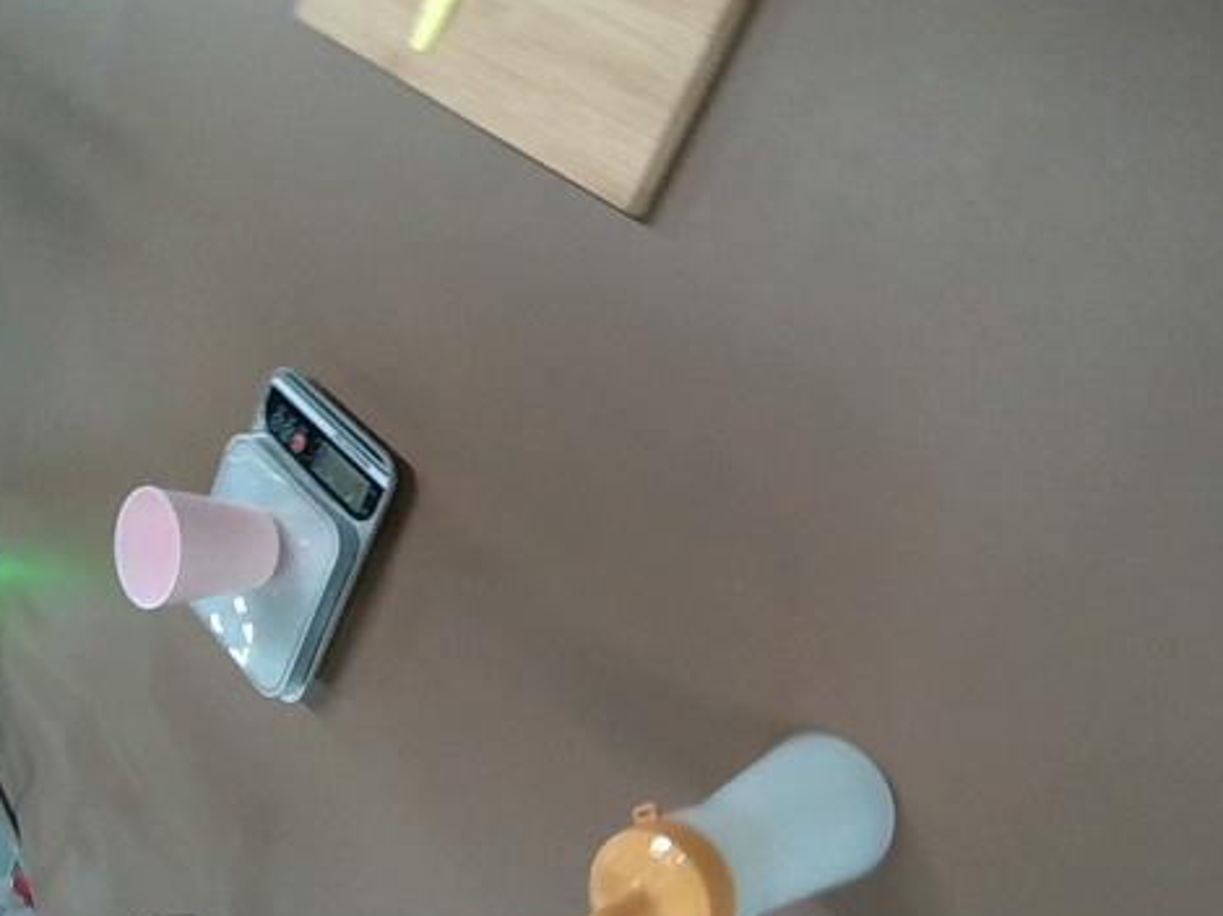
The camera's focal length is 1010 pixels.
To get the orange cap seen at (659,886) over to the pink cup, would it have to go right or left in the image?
left
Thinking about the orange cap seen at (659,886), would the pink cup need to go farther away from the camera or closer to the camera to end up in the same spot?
closer
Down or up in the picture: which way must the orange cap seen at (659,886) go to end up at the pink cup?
up
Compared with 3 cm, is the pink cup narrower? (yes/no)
no
